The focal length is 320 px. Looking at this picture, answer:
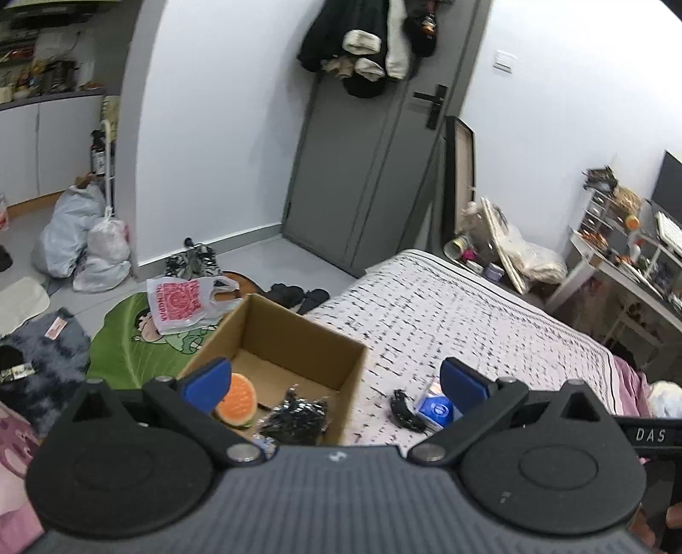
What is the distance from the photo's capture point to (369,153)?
4.709 feet

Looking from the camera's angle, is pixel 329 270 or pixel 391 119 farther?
pixel 329 270

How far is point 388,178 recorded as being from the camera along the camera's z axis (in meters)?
1.430

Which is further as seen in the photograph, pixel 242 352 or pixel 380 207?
pixel 380 207

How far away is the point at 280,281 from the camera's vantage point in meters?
1.483

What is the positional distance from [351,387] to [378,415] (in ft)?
0.336

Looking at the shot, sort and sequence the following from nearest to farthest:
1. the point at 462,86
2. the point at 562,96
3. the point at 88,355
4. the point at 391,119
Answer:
1. the point at 88,355
2. the point at 562,96
3. the point at 462,86
4. the point at 391,119

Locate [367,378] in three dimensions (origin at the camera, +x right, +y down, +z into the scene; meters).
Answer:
(0.043, 0.135, 0.441)

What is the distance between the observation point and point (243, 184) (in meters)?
1.449

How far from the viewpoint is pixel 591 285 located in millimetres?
938

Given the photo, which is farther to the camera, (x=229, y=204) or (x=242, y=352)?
(x=229, y=204)

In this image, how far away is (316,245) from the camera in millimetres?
1785

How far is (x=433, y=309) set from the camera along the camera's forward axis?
0.654 metres

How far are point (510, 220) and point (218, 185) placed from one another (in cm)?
129.2

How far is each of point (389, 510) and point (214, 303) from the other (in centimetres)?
111.3

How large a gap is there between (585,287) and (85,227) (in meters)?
2.008

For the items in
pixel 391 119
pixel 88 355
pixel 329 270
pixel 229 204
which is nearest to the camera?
pixel 88 355

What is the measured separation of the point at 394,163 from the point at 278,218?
0.766m

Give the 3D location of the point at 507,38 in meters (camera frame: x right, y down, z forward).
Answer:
(0.717, -1.038, 0.887)

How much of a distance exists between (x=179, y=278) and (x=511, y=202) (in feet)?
4.501

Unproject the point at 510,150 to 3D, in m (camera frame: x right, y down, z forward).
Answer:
(0.712, -0.550, 1.084)

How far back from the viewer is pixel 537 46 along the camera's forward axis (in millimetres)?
832

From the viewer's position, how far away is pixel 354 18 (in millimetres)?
959
